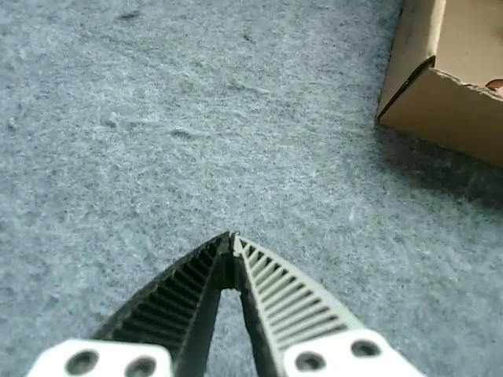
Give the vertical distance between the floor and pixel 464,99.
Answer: 4.1 centimetres.
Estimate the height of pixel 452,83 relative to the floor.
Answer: 4.7 centimetres.
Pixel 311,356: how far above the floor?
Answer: 8.3 centimetres.
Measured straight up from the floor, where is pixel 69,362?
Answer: 8.1 centimetres.
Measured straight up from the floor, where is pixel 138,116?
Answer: 0.0 centimetres.
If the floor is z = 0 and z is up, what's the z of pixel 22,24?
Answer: 0.0 centimetres.
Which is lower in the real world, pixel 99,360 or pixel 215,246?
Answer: Pixel 215,246.
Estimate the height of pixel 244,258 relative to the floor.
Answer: 4.8 centimetres.
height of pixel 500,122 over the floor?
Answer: 3.4 centimetres.
